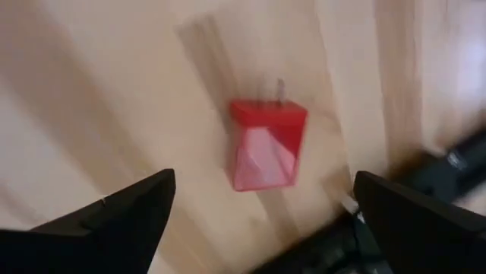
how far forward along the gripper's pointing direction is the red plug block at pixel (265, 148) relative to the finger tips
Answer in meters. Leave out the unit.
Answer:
0.048
